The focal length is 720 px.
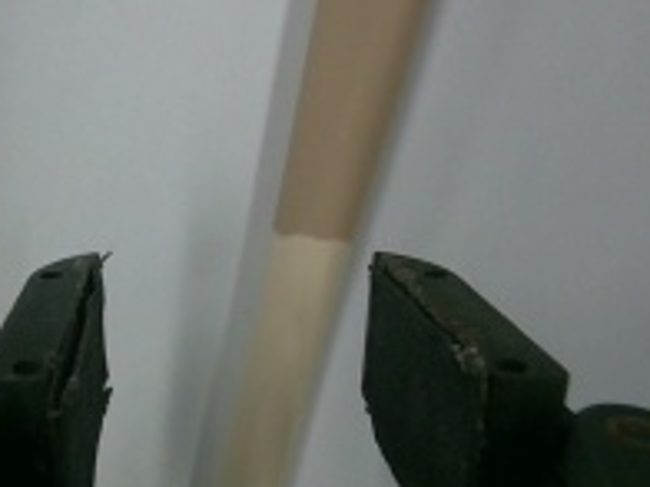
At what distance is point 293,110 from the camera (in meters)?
0.153

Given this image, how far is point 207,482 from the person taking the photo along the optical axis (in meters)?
0.139

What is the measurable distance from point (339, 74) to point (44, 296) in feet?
0.295

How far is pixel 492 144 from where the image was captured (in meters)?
0.157

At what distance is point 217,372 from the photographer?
14.3 cm

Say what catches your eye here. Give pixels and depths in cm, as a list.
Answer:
- tan wooden handle [313,210]: 15.0 cm

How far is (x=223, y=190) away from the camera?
0.148 meters

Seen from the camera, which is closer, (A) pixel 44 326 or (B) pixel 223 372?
(A) pixel 44 326

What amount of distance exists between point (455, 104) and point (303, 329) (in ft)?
0.185

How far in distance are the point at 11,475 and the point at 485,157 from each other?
0.117 m

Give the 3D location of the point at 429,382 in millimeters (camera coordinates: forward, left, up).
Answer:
(86, -11, -16)

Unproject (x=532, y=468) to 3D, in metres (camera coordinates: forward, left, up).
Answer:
(0.076, -0.020, -0.022)

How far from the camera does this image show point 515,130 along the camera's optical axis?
158mm

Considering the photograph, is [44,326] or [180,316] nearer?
[44,326]

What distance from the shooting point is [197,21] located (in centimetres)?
15.3

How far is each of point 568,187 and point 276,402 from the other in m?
0.073

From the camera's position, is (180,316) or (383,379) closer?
(383,379)

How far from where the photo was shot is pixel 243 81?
5.99 inches
